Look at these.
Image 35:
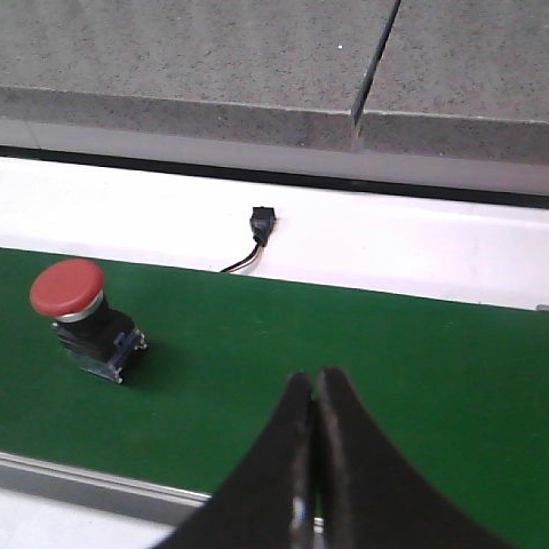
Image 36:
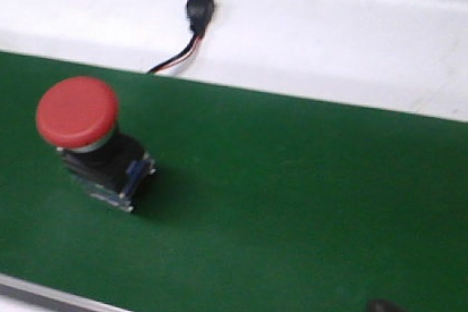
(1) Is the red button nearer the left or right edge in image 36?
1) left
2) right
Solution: 1
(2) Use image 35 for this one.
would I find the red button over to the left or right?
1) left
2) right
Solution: 1
